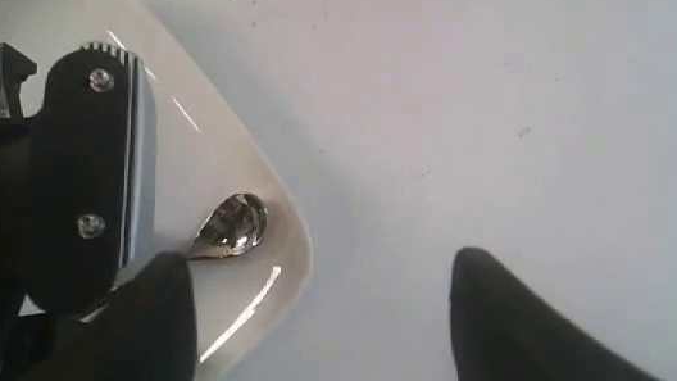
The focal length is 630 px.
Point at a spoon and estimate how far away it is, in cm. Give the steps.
Pixel: (232, 231)
Endpoints: (211, 258), (260, 198)
Size in pixels = √((260 - 211)² + (258 - 198)²) = 77 px
True size ≈ 4.0 cm
Depth = focal length × true size / size in pixels = 630 × 4.0 / 77 = 32.7 cm
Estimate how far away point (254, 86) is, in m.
0.358
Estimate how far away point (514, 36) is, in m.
0.367
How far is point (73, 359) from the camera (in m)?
0.085
